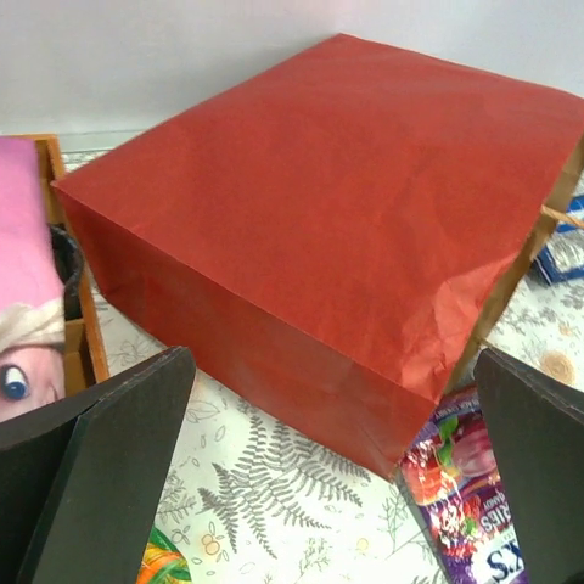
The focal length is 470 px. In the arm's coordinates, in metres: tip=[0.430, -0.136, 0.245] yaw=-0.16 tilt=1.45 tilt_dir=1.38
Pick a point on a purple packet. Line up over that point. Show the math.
Purple packet: at (448, 465)
Spot straight below the gripper: (239, 492)
Offset right in the image ≈ 0.153 m
Offset up in the image ≈ 0.023 m
Image right, in the arm's axes = (cos(yaw), sin(yaw)) = (cos(-0.16), sin(-0.16)) = (0.987, -0.159)
Image up, in the arm's axes = (-sin(yaw), cos(yaw)) = (0.159, 0.987)
Move = offset right · image right + offset up · image up = 0.153 · (0.987, -0.159) + 0.023 · (0.159, 0.987) = (0.155, -0.002) m
New position = tip + move = (0.430, -0.136) + (0.155, -0.002) = (0.585, -0.138) m
Distance to move = √(0.155² + (-0.002)²) = 0.155 m
Lined up to begin with (within 0.02 m)? 0.155 ≥ 0.02, so no
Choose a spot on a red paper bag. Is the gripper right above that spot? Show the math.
Red paper bag: at (321, 228)
Spot straight below the gripper: (239, 492)
Offset right in the image ≈ 0.012 m
Offset up in the image ≈ 0.111 m
Image right, in the arm's axes = (cos(yaw), sin(yaw)) = (cos(-0.16), sin(-0.16)) = (0.987, -0.159)
Image up, in the arm's axes = (-sin(yaw), cos(yaw)) = (0.159, 0.987)
Move = offset right · image right + offset up · image up = 0.012 · (0.987, -0.159) + 0.111 · (0.159, 0.987) = (0.029, 0.108) m
New position = tip + move = (0.430, -0.136) + (0.029, 0.108) = (0.459, -0.028) m
Distance to move = √(0.029² + 0.108²) = 0.112 m
Lined up (within 0.02 m)? 0.112 ≥ 0.02, so no
